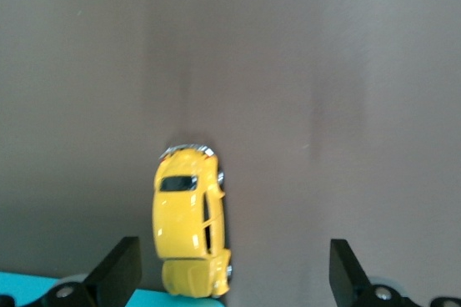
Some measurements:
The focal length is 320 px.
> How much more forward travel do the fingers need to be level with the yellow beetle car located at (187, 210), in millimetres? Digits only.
43
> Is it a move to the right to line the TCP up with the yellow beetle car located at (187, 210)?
no
